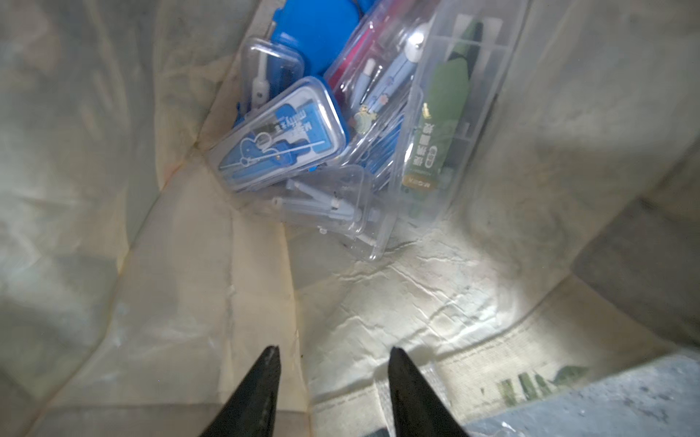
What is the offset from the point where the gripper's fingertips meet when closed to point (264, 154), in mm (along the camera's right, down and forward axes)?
(-57, -96, 90)

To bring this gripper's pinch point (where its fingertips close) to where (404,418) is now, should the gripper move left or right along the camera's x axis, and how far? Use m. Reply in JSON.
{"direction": "right", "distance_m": 0.020}

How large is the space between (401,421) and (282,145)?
0.524ft

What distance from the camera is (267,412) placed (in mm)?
78

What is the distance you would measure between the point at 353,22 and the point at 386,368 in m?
0.213

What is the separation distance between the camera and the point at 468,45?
133mm

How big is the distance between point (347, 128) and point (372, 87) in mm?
31

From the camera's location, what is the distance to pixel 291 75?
0.179 m

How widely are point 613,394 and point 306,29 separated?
30.2 centimetres

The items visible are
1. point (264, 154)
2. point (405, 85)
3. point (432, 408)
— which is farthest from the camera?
point (264, 154)

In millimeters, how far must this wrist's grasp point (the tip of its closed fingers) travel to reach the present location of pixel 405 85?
151

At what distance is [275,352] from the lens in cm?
8.8

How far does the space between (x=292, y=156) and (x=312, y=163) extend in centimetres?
1.6

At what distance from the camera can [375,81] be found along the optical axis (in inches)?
6.41

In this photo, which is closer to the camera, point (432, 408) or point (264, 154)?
point (432, 408)

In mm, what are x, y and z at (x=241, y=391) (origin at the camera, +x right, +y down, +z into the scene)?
(-28, 46, 70)

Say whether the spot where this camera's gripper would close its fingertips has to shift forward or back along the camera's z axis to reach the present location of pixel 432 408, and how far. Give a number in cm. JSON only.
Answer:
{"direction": "back", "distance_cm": 3.2}

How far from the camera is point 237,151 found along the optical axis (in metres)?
0.193

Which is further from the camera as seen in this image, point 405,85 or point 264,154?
point 264,154

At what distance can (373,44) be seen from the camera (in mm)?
156

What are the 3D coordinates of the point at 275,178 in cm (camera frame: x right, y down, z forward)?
(-4.9, -2.9, 18.9)

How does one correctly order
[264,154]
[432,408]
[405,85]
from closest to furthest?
[432,408] < [405,85] < [264,154]

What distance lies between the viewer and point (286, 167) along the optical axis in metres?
0.181

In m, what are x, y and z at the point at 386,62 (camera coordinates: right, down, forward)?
(0.030, -0.093, 0.156)

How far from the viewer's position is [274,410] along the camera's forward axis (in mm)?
86
